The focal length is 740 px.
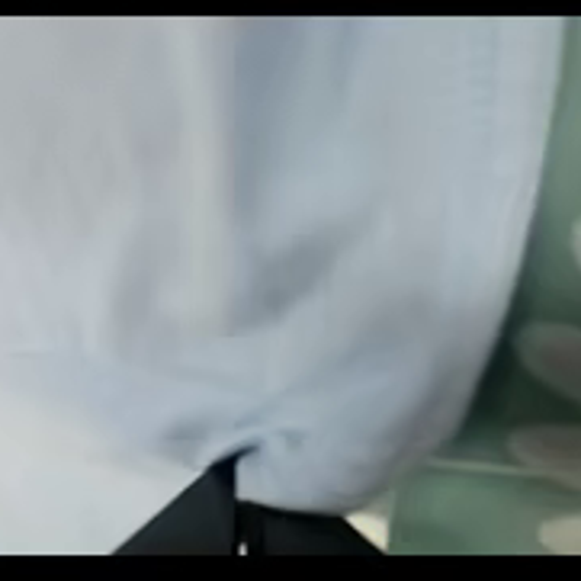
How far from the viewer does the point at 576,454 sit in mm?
136

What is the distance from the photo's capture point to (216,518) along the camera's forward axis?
0.473 ft

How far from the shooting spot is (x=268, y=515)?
15.2 centimetres

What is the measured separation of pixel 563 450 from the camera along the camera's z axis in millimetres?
136

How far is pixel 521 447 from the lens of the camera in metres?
0.140

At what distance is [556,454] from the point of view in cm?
13.7

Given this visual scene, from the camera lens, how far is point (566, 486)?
0.141m

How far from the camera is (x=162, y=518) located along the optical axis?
143 millimetres
